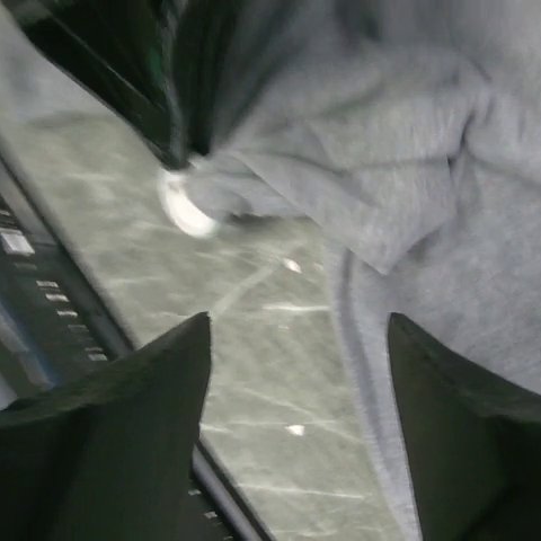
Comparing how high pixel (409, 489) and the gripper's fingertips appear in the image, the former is lower.
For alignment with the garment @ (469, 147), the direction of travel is right.
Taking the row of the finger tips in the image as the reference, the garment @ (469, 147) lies above it.
